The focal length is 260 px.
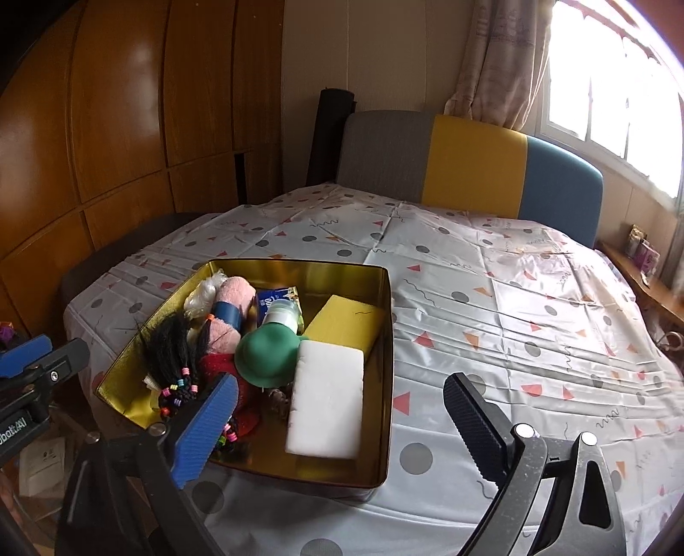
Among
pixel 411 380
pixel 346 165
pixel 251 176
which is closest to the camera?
pixel 411 380

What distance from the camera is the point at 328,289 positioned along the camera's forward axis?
0.378 m

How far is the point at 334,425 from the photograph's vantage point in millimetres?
181

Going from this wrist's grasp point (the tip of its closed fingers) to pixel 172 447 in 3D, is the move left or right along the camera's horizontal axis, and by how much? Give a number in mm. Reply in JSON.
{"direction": "left", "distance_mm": 51}

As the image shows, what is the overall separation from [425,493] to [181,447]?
197 mm

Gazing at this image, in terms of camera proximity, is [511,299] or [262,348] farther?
[511,299]

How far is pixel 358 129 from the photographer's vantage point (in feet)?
3.079

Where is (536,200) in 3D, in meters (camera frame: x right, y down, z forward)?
(0.716, -0.356, 0.709)

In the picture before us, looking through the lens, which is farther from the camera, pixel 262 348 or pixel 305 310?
pixel 305 310

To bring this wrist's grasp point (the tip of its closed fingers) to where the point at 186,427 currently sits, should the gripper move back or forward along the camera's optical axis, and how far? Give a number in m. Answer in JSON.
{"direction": "back", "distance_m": 0.063}

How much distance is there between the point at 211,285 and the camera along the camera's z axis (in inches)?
12.82

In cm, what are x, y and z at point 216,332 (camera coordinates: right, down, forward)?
(-13.3, 3.6, 25.9)

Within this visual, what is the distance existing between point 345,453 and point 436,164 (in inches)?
38.49

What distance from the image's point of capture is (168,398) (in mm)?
180

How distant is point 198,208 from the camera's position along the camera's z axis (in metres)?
0.987

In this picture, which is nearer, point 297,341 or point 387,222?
point 297,341

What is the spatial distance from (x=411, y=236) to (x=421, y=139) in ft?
1.822

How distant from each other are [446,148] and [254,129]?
95.1 cm

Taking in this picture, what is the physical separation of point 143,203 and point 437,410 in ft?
3.521

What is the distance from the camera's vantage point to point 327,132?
3.392 ft

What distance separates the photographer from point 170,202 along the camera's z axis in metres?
0.845

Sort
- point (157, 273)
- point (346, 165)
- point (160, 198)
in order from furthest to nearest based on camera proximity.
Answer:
point (346, 165) → point (160, 198) → point (157, 273)

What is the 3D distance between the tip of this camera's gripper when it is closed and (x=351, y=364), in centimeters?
9.0

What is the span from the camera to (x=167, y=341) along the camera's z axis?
217 millimetres

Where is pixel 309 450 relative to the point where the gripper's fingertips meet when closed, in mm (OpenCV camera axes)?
(-23, 73, 36)

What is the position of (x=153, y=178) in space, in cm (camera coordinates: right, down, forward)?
(-70.4, -45.1, 72.9)

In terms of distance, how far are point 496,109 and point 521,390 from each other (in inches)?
42.16
